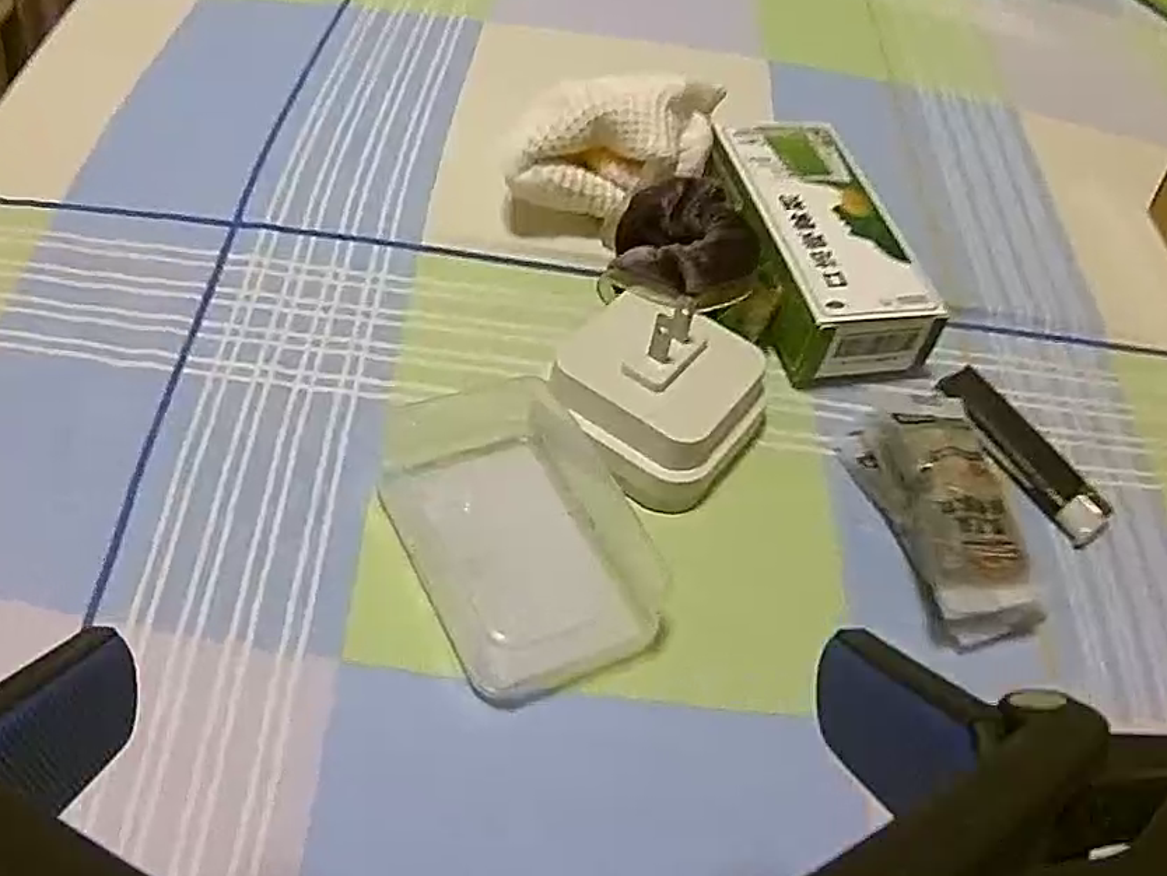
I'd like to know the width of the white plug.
roughly 2.5 inches
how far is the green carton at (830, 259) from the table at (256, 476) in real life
roughly 8.2 inches
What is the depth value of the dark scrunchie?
roughly 14.1 inches
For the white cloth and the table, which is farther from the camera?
the white cloth
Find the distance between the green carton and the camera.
roughly 14.0 inches
